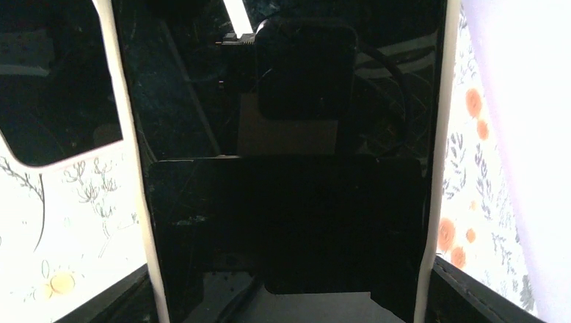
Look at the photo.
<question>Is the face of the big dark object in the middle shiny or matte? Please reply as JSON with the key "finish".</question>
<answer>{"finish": "shiny"}</answer>
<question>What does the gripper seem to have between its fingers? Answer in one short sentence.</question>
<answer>It seems to have a glossy black object with pale edges between its fingers.</answer>
<question>Given the white rims at column 139, row 172 and point column 70, row 205, return the one closer to the camera.</question>
<answer>The white rims at column 139, row 172</answer>
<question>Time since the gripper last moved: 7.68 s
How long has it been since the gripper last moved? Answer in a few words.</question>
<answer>7.68 s</answer>
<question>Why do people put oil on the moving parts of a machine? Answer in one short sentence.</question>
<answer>Oil reduces friction and wear between the moving parts.</answer>
<question>What's the distance to point column 443, row 305 from the camera position?</question>
<answer>82 millimetres</answer>
<question>So how far away from us is the spot at column 290, row 205 in this picture?</question>
<answer>77 millimetres</answer>
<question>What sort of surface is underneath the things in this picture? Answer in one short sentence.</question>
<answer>They are above a white surface printed with plants and orange flowers.</answer>
<question>Please tell me the depth of point column 417, row 310 as seen from the camera.</question>
<answer>84 millimetres</answer>
